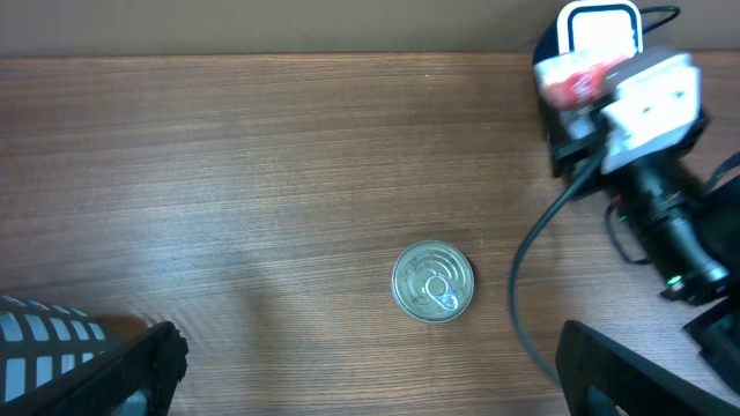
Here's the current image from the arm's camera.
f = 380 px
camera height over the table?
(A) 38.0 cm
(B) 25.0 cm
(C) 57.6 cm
A
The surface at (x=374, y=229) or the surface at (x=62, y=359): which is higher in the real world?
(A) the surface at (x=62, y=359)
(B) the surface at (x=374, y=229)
A
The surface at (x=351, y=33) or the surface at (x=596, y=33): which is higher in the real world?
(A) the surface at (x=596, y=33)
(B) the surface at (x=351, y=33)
A
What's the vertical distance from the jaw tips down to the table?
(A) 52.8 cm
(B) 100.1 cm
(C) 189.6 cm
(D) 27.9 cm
D
